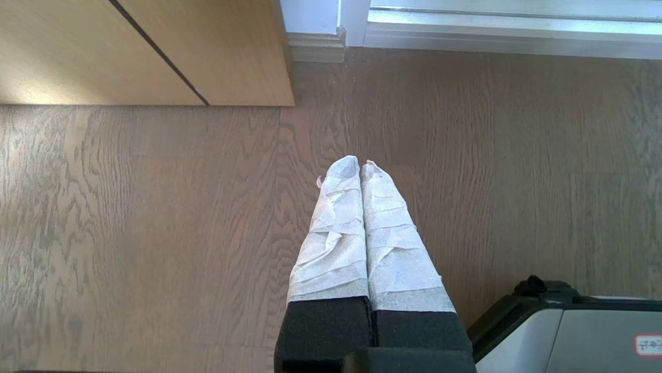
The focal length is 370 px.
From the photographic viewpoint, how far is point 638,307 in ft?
1.308

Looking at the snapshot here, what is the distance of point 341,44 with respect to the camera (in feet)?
2.094

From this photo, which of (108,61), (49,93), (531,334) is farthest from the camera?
(49,93)

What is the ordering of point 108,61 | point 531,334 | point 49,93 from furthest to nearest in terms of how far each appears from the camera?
1. point 49,93
2. point 108,61
3. point 531,334

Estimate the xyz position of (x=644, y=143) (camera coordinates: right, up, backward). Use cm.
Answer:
(56.4, 7.8, -68.1)

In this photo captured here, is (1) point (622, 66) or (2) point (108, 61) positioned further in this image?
(1) point (622, 66)

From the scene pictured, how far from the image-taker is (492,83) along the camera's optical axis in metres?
0.689

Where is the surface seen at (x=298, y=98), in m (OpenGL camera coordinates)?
(-0.060, 0.159, -0.678)

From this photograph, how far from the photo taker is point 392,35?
2.157 ft

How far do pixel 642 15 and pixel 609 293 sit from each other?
47.3 cm

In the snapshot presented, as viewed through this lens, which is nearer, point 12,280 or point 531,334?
point 531,334

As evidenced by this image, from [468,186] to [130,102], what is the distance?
0.610 metres

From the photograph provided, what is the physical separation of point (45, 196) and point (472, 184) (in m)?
0.765

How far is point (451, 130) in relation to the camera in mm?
677

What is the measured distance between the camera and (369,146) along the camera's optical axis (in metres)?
0.671

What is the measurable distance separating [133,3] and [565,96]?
2.312 ft

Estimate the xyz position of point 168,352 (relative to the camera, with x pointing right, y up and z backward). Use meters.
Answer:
(-0.277, -0.283, -0.622)

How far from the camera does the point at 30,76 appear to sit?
20.77 inches

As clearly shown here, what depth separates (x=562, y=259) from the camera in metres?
0.654

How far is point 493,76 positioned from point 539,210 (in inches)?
10.03

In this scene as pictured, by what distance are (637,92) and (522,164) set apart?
0.256 meters

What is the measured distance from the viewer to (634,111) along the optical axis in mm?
688

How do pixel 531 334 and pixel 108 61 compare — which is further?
pixel 108 61
